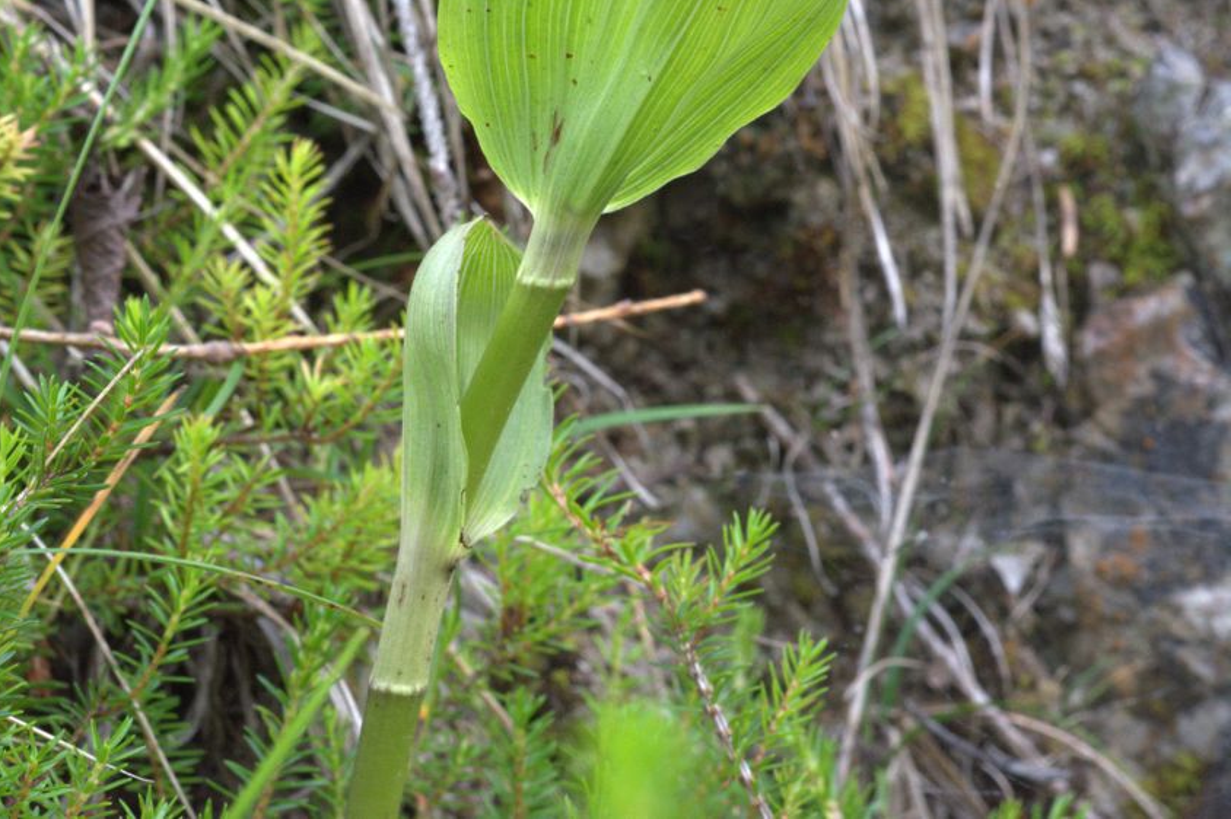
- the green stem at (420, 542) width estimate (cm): 1.0
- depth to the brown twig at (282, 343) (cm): 38.1
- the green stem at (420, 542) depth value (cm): 29.4
